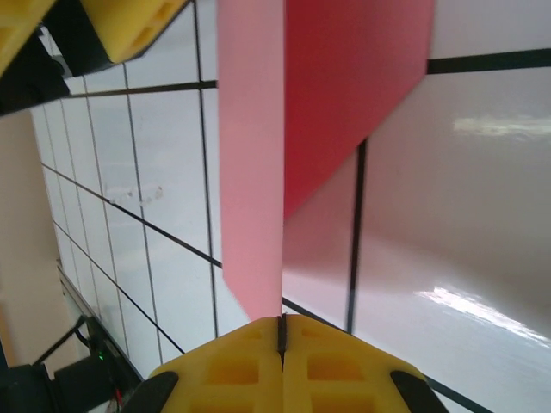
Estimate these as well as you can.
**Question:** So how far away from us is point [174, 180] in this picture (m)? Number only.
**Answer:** 0.221

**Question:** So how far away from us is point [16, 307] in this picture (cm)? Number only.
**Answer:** 62.5

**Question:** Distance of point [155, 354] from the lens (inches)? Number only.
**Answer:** 12.9

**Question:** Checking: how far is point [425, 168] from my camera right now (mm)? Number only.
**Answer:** 101

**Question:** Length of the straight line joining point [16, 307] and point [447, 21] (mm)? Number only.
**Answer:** 785

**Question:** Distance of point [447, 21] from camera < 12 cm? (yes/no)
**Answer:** Yes

